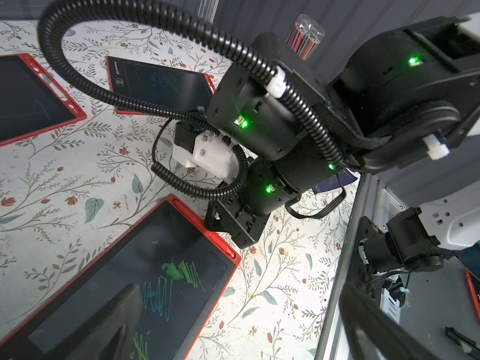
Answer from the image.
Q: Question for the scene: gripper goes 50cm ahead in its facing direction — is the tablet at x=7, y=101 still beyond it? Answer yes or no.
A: no
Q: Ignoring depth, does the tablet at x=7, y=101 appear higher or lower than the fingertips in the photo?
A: higher
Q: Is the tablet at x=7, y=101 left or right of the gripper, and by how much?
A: left: 31cm
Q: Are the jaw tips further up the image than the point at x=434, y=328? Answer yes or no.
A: yes
